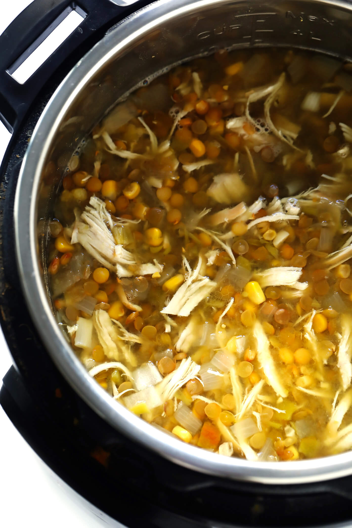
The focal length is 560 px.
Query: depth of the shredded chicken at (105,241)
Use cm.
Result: 28.2 cm.
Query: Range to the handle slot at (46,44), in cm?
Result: 30.6 cm.
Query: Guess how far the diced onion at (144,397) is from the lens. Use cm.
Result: 26.9 cm.
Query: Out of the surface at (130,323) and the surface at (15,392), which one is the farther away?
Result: The surface at (130,323).
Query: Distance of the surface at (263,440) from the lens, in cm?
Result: 26.8 cm.
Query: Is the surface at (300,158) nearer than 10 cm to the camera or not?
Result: No.
